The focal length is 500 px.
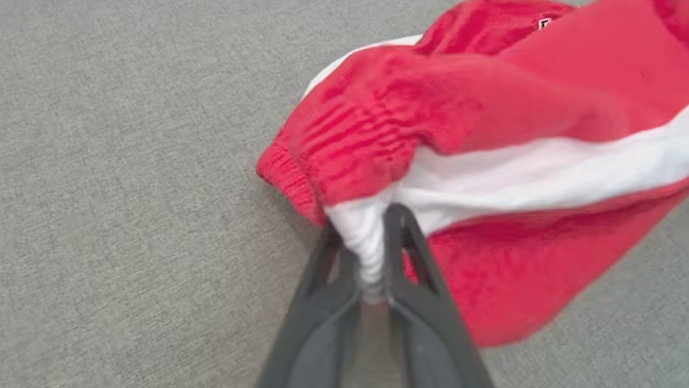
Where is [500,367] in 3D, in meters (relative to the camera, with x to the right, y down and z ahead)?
(0.066, 0.073, 0.208)

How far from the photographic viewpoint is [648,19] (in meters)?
0.184

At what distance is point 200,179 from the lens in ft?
0.806

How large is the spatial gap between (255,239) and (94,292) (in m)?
0.068

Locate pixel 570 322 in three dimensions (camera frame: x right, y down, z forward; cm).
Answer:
(10.4, 5.9, 22.4)

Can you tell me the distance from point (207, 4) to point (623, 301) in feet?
0.965

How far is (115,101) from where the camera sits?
0.889ft

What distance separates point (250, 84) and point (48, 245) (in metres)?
0.125

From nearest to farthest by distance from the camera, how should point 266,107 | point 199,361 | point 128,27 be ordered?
point 199,361 < point 266,107 < point 128,27

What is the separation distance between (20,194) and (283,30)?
16.4cm

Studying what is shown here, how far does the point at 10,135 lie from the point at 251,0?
0.516ft

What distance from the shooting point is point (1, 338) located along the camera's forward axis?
206 mm

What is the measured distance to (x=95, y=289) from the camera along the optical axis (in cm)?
21.7

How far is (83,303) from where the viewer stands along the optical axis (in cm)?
21.4

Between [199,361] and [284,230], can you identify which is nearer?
[199,361]

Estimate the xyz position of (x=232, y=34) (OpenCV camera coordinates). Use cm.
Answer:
(-6.7, -9.6, 30.3)

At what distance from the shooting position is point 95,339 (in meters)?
0.207

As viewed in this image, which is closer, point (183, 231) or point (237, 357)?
point (237, 357)

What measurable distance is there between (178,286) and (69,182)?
78mm

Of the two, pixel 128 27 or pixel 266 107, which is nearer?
pixel 266 107

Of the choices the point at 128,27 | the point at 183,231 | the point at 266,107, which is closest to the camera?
the point at 183,231

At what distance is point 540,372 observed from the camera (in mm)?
214

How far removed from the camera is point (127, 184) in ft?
0.800
